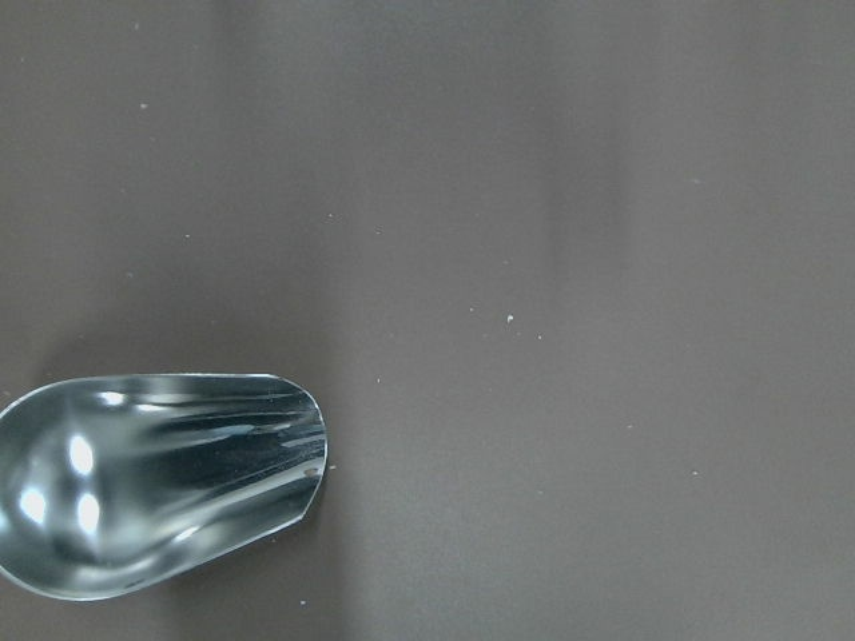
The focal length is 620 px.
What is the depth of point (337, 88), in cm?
29.3
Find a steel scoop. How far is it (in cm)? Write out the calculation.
Pixel: (148, 482)
Edge pixels: (163, 374), (163, 580)
Size in the image = 580 − 374 = 206 px
True size ≈ 9.5 cm
Distance from the camera = focal length × true size / size in the image = 620 × 9.5 / 206 = 28.6 cm
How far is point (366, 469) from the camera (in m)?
0.308
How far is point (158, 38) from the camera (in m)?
0.291
